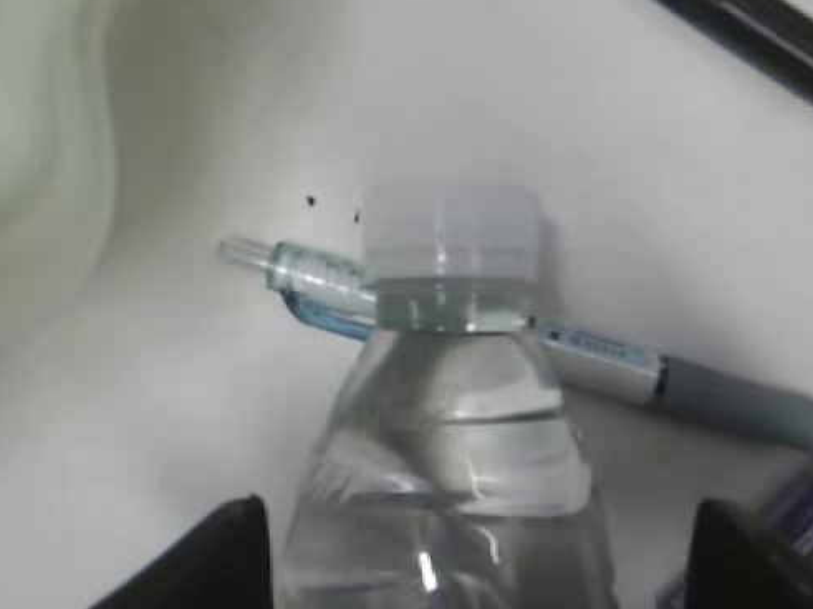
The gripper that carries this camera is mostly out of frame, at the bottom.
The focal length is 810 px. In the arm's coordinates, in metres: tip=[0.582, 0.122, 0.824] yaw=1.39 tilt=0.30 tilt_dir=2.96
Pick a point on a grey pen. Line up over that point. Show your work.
Grey pen: pixel (707, 386)
Going straight down, the gripper lands at: (477, 578)
Error right in the picture ≈ 0.048 m
Error up in the picture ≈ 0.023 m
Picture right, in the arm's axes = (cos(yaw), sin(yaw)) = (cos(1.39), sin(1.39)) = (0.180, 0.984)
Picture up, in the arm's axes = (-sin(yaw), cos(yaw)) = (-0.984, 0.180)
Move = error right · picture right + error up · picture up = 0.048 · (0.180, 0.984) + 0.023 · (-0.984, 0.180) = (-0.014, 0.051) m
New position = tip + move = (0.582, 0.122) + (-0.014, 0.051) = (0.568, 0.173) m
Distance to move = √((-0.014)² + 0.051²) = 0.053 m
Lined up before moving (within 0.02 m)? 0.053 ≥ 0.02, so no
